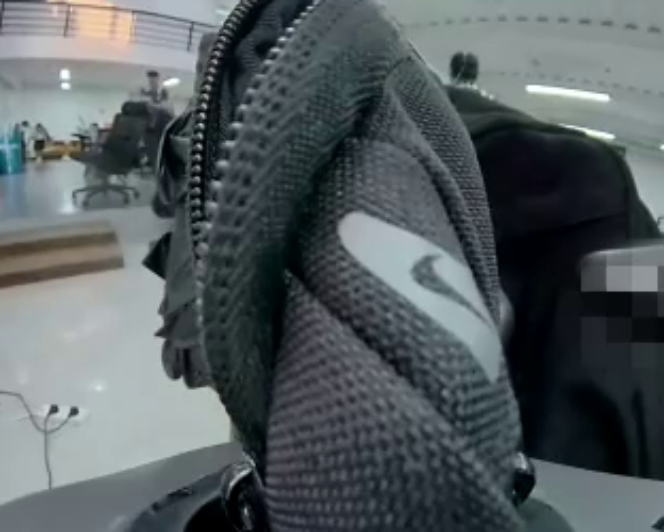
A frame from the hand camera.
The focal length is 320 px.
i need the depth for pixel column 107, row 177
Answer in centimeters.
roughly 275.0 cm

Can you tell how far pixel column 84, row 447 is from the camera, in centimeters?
roughly 82.9 cm

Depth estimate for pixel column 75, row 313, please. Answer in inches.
roughly 59.1 in

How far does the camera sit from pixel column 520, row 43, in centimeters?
roughly 318.3 cm

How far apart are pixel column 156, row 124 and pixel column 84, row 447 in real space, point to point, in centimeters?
roughly 223.5 cm

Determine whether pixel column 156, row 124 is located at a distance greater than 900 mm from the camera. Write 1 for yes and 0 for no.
1

